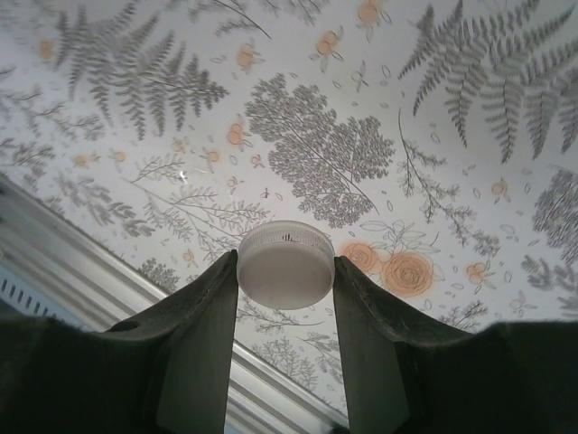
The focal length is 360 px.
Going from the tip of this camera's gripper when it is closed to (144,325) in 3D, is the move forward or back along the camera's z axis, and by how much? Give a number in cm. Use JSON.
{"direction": "back", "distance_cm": 7.4}

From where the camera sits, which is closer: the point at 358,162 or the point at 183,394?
the point at 183,394

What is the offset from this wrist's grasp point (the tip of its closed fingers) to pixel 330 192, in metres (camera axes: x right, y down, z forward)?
(0.033, -0.038, 0.135)

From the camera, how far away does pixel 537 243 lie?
0.859 feet

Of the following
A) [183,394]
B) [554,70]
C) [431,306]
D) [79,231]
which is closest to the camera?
[183,394]

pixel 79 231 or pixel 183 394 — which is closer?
pixel 183 394

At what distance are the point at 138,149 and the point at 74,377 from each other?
298 mm

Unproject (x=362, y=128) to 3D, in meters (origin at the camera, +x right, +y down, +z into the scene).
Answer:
(0.054, -0.065, 0.267)

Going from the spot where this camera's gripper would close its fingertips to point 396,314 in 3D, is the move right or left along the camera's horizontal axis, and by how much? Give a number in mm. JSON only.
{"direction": "right", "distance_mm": 27}

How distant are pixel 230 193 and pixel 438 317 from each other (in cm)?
20.1

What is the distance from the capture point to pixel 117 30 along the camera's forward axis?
11.24 inches

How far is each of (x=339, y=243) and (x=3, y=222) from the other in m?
0.343

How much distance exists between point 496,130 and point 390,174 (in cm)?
7.8

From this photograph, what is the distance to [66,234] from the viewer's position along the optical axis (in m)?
0.349

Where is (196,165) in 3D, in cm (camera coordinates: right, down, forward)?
(-8.0, -4.2, 30.2)

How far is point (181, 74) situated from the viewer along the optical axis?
284 millimetres

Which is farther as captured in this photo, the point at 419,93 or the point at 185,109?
the point at 185,109

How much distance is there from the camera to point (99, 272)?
35.2 centimetres

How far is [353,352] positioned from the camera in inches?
4.02

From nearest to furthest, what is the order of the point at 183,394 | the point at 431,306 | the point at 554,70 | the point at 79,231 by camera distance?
the point at 183,394, the point at 554,70, the point at 431,306, the point at 79,231

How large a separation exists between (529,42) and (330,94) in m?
0.134

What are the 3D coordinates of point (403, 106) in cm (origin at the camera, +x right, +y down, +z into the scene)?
(8.2, -7.9, 25.7)

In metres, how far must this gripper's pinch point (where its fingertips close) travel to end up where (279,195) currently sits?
0.148

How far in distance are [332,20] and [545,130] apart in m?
0.166

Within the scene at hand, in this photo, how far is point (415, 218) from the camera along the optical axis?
27.5 cm

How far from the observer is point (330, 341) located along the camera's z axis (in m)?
0.318

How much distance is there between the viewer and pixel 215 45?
27.3cm
